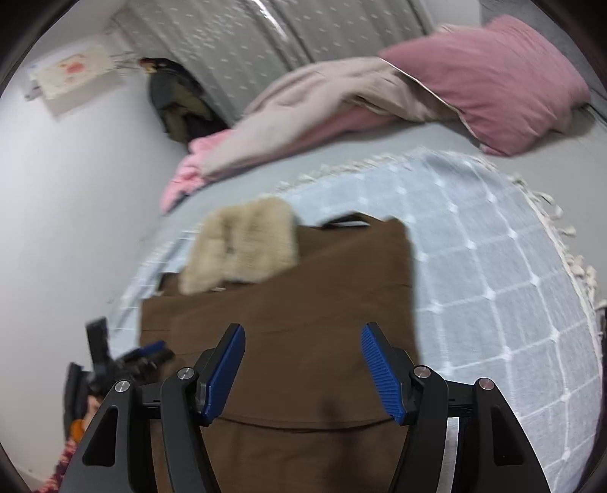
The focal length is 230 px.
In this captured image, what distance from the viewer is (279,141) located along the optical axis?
0.586 m

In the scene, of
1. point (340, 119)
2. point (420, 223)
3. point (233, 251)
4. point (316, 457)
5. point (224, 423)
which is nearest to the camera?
point (316, 457)

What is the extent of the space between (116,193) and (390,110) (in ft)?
5.288

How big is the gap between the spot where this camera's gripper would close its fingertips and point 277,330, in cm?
13.6

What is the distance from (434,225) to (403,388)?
27.6cm

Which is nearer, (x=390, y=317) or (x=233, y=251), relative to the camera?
(x=390, y=317)

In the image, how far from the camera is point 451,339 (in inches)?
7.70

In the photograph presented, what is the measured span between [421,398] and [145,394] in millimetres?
101

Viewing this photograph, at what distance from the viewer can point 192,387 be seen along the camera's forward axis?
0.069 meters

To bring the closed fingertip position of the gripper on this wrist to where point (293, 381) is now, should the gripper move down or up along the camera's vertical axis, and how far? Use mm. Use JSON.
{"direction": "down", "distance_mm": 81}

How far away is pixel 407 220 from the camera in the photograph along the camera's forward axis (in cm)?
31.0

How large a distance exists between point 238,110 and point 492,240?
82.28 inches

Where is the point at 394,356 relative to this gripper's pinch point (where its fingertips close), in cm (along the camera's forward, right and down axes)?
(-4.5, 3.6, 0.1)

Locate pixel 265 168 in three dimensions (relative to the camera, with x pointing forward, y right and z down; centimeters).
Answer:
(64.7, -11.6, -28.6)

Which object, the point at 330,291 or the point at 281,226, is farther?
the point at 281,226

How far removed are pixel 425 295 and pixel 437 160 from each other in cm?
25.2

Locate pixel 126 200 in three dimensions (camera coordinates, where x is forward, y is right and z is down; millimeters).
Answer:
(1194, -1204, -431)

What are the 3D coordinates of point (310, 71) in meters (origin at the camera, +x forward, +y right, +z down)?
(0.694, 0.024, -0.768)

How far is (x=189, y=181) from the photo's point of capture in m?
0.854

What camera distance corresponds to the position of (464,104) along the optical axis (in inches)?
11.42

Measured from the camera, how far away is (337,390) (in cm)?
19.3

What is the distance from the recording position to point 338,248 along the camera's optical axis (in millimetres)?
277

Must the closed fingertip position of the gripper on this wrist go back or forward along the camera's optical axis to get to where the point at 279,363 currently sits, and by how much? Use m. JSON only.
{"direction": "forward", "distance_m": 0.103}

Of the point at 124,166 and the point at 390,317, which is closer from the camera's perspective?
the point at 390,317

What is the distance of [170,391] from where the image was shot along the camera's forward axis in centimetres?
6.2

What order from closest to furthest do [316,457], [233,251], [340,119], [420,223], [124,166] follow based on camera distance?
1. [316,457]
2. [420,223]
3. [233,251]
4. [340,119]
5. [124,166]

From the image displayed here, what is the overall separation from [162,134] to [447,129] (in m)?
2.013
